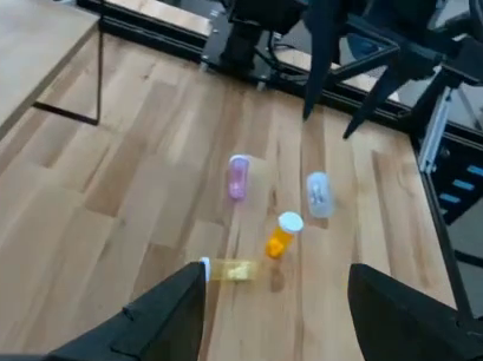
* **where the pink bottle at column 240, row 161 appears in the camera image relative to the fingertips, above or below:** above
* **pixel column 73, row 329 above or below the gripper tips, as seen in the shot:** below
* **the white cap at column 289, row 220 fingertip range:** 32.4 cm
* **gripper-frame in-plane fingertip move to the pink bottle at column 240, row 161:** 2.4 cm left, then 5.6 cm down
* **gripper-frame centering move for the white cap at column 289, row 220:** 3.4 cm right, then 9.7 cm down
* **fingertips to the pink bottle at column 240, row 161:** 43.8 cm
